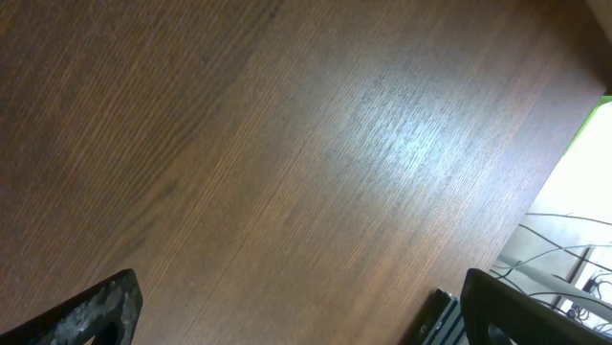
1. What's the depth to the spot at pixel (x=282, y=125)? Report lengths in inches.
Its depth is about 10.3 in.
2. Is the spot at pixel (x=206, y=331) less than 7 in away from where the picture was taken?
No.
3. Camera distance of the spot at pixel (x=120, y=49)? Report lengths in inches.
About 8.4 in.
4. Quick one: depth of the spot at pixel (x=579, y=108)? Report lengths in inches.
Around 14.7 in.
5. Quick sanity check: the spot at pixel (x=28, y=242) more than 7 in out from the camera?
Yes.
6. Give me the depth of the spot at pixel (x=241, y=178). Report lengths in inches.
About 10.3 in.
